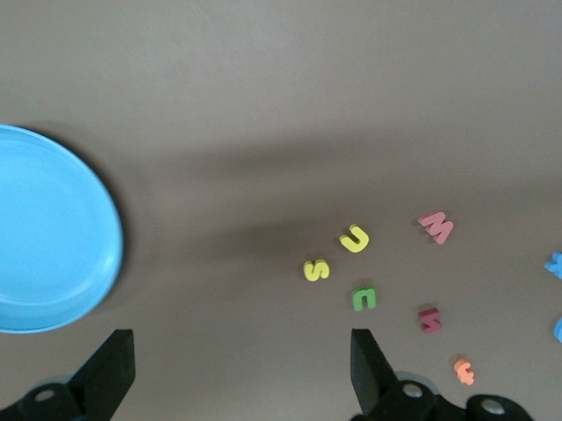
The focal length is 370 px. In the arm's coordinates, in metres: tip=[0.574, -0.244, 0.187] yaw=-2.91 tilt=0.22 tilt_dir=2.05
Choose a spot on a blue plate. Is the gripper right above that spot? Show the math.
Blue plate: pixel (40, 228)
Where the gripper would land: (243, 200)
Gap right in the image: about -0.191 m
Gap up in the image: about -0.018 m
Image right, in the arm's axes = (cos(yaw), sin(yaw)) = (cos(-2.91), sin(-2.91)) = (-0.973, -0.230)
Image up, in the arm's axes = (-sin(yaw), cos(yaw)) = (0.230, -0.973)
Move = gap right * image right + gap up * image up = -0.191 * (-0.973, -0.230) + (-0.018) * (0.230, -0.973) = (0.182, 0.061) m
Goal = tip + move = (0.574, -0.244) + (0.182, 0.061) = (0.756, -0.183) m
Length of the move = sqrt(0.182^2 + 0.061^2) = 0.192 m
Lined up (within 0.02 m)? 0.192 >= 0.02, so no
